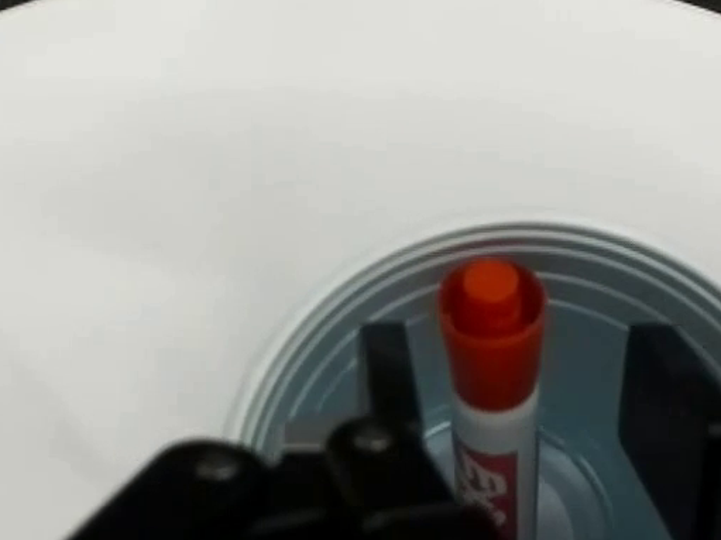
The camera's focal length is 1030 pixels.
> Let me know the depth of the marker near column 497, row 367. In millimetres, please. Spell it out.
One hundred seventy-five millimetres.
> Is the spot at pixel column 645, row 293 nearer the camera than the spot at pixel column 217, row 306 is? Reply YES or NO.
YES.
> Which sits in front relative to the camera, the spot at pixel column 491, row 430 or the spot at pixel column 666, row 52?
The spot at pixel column 491, row 430.
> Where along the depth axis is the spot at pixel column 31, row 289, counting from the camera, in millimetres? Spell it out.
Two hundred ninety-seven millimetres.
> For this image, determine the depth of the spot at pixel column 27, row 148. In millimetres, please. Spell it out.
Three hundred eight millimetres.
